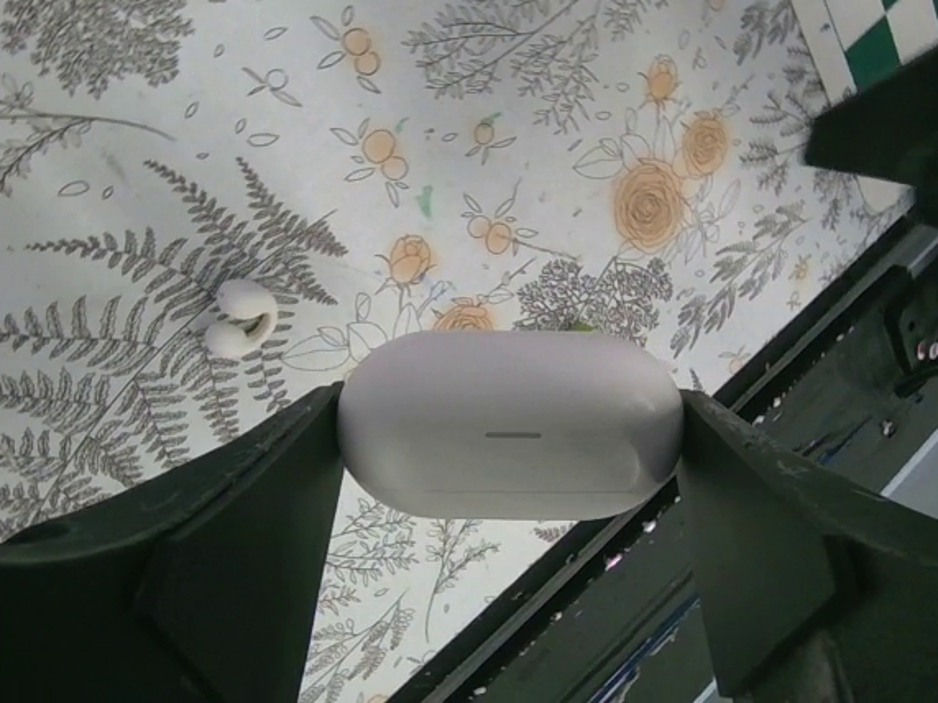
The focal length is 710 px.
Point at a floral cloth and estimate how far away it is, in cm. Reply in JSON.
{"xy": [446, 120], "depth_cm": 27.1}
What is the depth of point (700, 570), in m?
0.127
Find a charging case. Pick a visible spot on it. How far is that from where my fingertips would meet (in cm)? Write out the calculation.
Where the fingertips would meet: pixel (508, 405), depth ≈ 14.9 cm
Charging case: pixel (508, 424), depth ≈ 12.5 cm
Forward = object depth - fingertip depth = 12.5 - 14.9 = -2.4 cm
Right of the fingertips ≈ 0.0 cm
Down from the fingertips ≈ 0.0 cm
Distance = √(forward² + right² + down²) = √((-2.4)² + 0.0² + 0.0²) = 2.4 cm
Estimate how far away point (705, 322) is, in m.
0.354
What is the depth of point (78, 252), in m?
0.222
